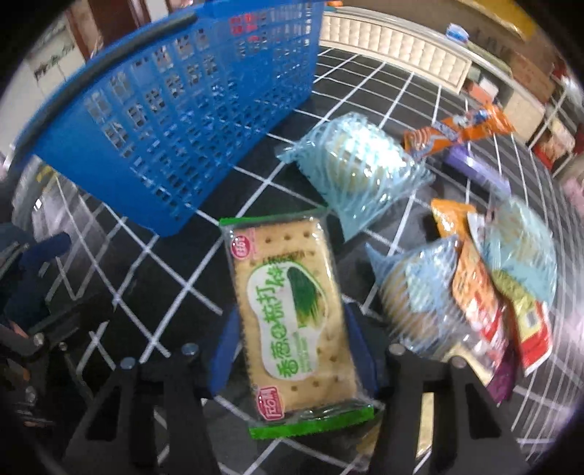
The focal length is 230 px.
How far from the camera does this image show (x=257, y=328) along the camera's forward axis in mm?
108

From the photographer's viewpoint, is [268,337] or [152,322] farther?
[152,322]

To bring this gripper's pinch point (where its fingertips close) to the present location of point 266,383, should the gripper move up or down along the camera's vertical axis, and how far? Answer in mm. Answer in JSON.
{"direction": "down", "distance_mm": 32}

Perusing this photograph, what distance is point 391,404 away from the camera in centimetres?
5.1

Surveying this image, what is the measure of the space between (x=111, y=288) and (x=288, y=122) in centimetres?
22.1

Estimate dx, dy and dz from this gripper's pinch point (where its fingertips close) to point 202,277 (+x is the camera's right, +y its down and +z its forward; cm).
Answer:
(-6.2, -1.7, 1.1)

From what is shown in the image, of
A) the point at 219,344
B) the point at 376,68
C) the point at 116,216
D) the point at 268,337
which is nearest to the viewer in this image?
the point at 219,344

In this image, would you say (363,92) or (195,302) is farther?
(363,92)

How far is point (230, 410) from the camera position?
107 millimetres

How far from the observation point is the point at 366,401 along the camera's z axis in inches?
3.71

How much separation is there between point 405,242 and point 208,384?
144mm

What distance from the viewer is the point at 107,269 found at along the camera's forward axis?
144 millimetres

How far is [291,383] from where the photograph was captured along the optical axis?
9.9cm

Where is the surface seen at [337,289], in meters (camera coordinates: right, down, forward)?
(0.024, 0.022, 0.119)

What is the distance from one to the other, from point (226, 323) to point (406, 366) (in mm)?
81

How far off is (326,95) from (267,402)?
0.941 feet

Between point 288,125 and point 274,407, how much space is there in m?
0.222

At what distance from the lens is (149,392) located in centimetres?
6.1

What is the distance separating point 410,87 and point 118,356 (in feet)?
1.488

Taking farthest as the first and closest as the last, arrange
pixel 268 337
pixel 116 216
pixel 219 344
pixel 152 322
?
1. pixel 116 216
2. pixel 152 322
3. pixel 268 337
4. pixel 219 344

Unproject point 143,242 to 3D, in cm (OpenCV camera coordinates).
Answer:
(-12.2, -0.5, 15.2)

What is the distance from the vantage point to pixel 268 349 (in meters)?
0.104

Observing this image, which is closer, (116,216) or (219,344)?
(219,344)

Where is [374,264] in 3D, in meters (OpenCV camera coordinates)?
(0.051, 0.010, 0.134)

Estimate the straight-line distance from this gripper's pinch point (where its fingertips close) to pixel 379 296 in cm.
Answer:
5.4

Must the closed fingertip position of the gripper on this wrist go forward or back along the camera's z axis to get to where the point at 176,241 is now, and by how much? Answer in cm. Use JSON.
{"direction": "forward", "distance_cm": 2.1}

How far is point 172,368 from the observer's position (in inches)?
2.57
